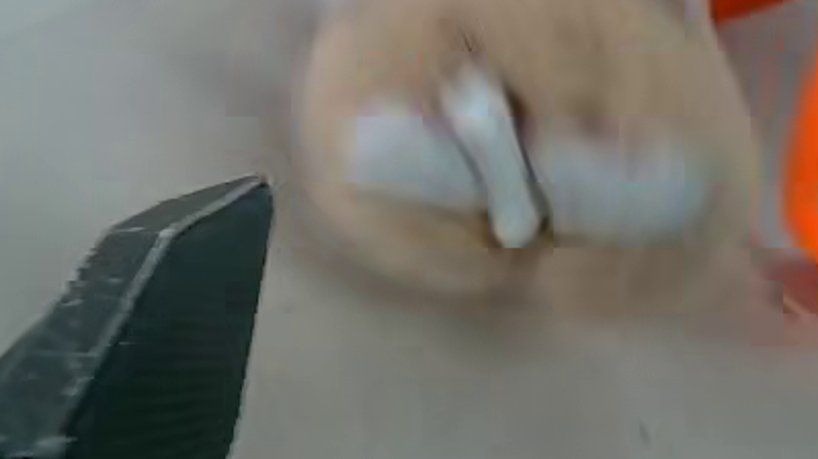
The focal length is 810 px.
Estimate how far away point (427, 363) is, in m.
0.151
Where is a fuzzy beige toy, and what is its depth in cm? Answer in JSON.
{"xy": [525, 117], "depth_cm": 12.9}
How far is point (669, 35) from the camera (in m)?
0.135
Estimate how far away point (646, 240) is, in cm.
14.0
